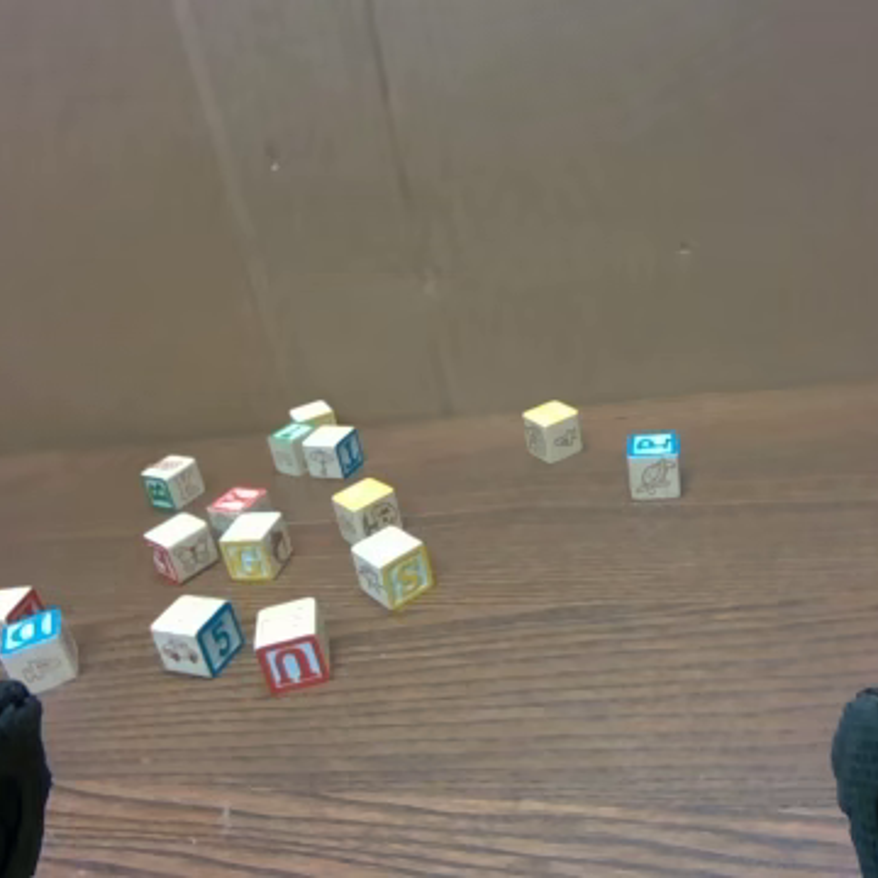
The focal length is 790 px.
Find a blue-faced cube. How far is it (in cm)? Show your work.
Position in the image: (652, 447)
Edges: (653, 432), (653, 498)
Size in pixels = 498 - 432 = 66 px
Actual size ≈ 4.0 cm
Depth = focal length * actual size / size in pixels = 790 * 4.0 / 66 = 47.9 cm
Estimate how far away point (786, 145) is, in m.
0.52
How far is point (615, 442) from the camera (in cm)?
56.2
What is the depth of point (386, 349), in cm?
65.0
